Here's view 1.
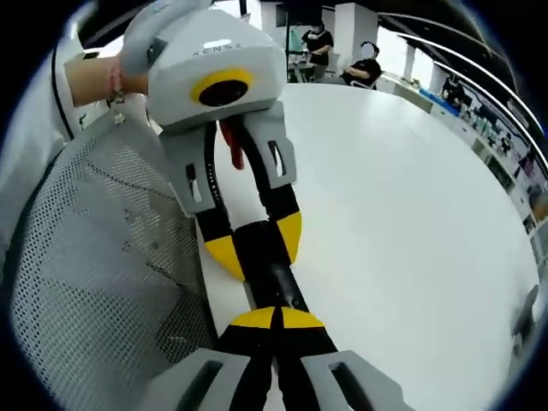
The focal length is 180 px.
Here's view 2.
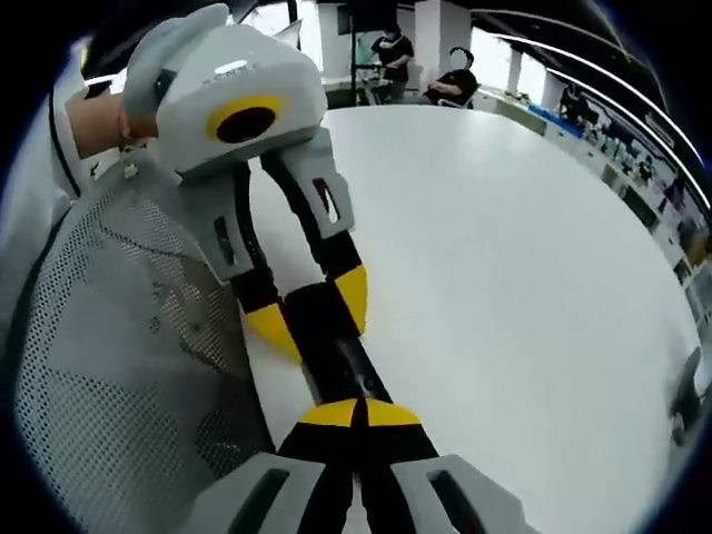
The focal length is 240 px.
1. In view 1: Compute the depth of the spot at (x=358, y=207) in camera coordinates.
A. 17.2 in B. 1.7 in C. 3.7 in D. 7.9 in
D. 7.9 in
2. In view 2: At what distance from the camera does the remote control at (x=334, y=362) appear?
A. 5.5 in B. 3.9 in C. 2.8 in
A. 5.5 in
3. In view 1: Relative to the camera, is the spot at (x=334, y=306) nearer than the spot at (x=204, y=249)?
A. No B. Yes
B. Yes
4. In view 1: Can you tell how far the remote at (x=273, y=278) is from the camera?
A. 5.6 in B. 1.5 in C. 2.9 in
A. 5.6 in
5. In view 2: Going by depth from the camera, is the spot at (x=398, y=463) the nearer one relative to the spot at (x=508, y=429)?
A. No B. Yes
B. Yes
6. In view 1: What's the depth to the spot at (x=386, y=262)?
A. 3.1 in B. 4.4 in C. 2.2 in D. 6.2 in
D. 6.2 in
